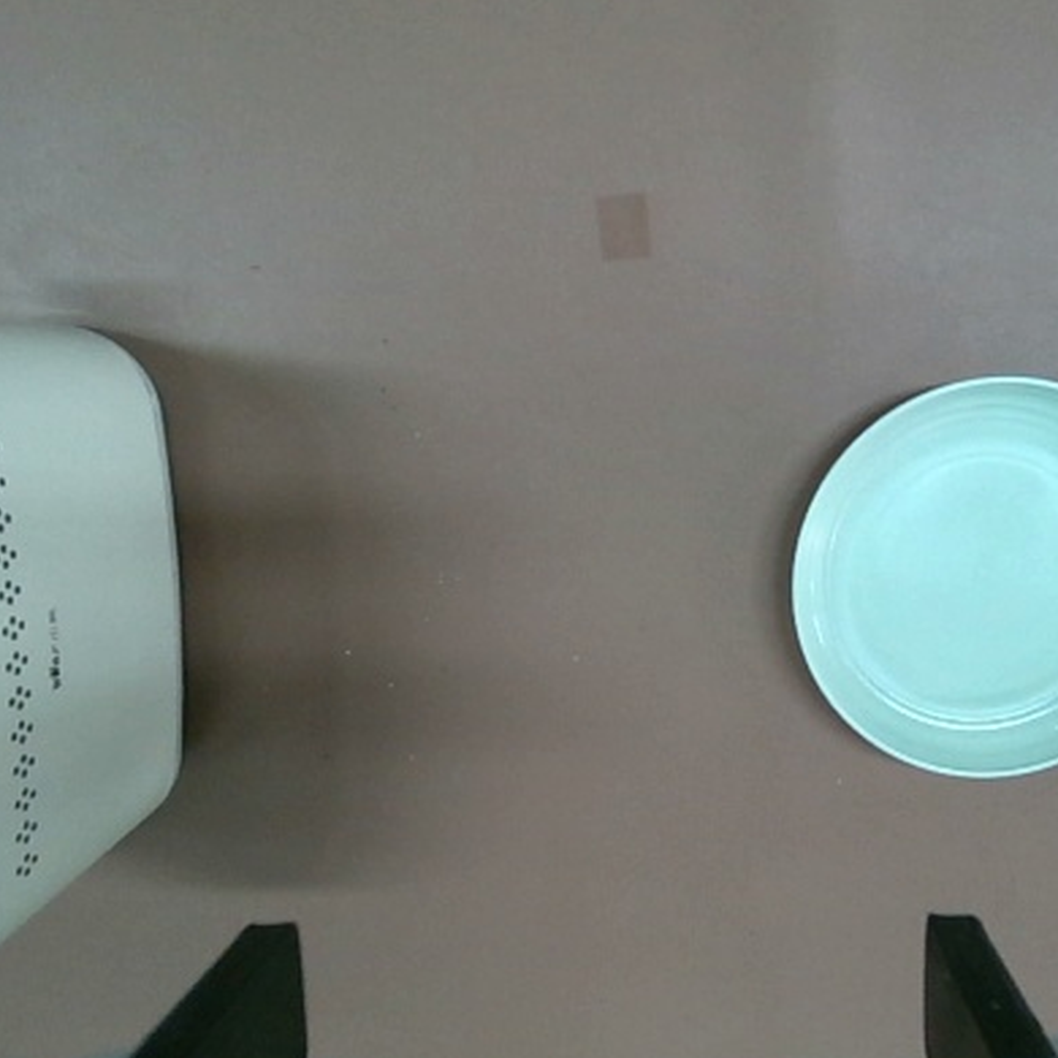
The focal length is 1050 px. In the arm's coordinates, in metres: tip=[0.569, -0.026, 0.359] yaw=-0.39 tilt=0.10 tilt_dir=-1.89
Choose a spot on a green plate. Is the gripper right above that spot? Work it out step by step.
Green plate: pixel (994, 562)
Where the gripper would land: (661, 537)
Offset right in the picture: about 0.165 m
Offset up in the picture: about -0.015 m
Picture right, in the arm's axes = (cos(yaw), sin(yaw)) = (cos(-0.39), sin(-0.39)) = (0.925, -0.380)
Picture up, in the arm's axes = (-sin(yaw), cos(yaw)) = (0.380, 0.925)
Move = offset right * picture right + offset up * picture up = 0.165 * (0.925, -0.380) + (-0.015) * (0.380, 0.925) = (0.147, -0.077) m
New position = tip + move = (0.569, -0.026) + (0.147, -0.077) = (0.716, -0.103) m
Distance to move = sqrt(0.147^2 + (-0.077)^2) = 0.166 m
Lined up (within 0.02 m)? 0.166 >= 0.02, so no
